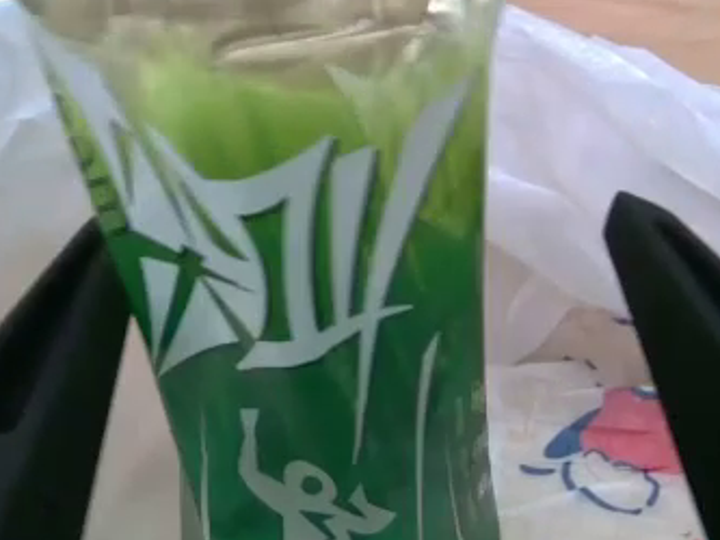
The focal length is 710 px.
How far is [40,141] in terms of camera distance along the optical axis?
0.492 ft

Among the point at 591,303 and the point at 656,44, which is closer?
the point at 591,303

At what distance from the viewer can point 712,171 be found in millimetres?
212

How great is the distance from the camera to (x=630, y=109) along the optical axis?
0.22 metres

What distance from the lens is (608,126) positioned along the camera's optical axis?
220 mm

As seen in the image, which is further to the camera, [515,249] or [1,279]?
[515,249]

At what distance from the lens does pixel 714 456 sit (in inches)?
3.68

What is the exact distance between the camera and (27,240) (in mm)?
162

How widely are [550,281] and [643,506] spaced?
75 mm

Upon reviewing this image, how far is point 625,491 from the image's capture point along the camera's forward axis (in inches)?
8.05

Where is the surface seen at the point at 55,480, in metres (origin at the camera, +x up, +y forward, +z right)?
(-0.024, 0.080, -0.035)

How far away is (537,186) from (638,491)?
0.10 meters

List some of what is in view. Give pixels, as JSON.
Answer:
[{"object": "bottle", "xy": [288, 292]}]

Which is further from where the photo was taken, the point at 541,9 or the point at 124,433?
the point at 541,9

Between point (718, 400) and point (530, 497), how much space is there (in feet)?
0.40

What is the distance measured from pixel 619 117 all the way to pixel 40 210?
0.17 m

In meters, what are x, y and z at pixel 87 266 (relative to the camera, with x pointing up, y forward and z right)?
(0.000, 0.102, -0.040)

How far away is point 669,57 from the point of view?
38.3 centimetres
